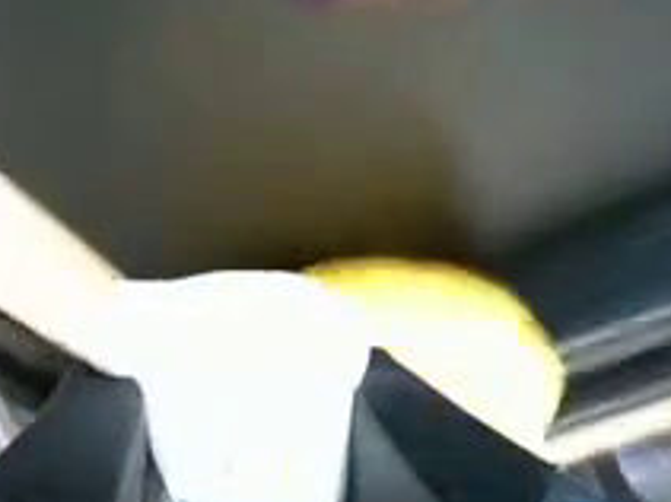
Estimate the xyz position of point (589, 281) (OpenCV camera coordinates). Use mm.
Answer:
(50, 6, 222)

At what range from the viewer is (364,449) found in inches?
3.47

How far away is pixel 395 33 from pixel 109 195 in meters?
0.051

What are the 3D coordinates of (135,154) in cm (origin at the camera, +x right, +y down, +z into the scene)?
(-3.1, -1.5, 15.5)

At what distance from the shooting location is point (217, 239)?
184 millimetres

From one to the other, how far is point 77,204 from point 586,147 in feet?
0.303

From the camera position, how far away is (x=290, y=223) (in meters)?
0.187

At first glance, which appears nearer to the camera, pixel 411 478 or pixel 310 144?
pixel 411 478

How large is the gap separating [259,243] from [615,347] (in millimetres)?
89

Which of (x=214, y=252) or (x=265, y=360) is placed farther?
(x=214, y=252)

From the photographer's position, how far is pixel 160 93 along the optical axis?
0.145m

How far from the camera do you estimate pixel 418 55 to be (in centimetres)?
15.5

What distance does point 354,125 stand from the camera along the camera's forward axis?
0.167 metres

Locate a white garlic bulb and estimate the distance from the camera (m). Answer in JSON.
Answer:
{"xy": [230, 440], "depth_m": 0.089}

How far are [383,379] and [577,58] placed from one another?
90 mm

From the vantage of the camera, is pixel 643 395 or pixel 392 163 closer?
pixel 392 163

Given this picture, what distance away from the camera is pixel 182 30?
5.32 inches

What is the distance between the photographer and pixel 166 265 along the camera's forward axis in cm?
18.7
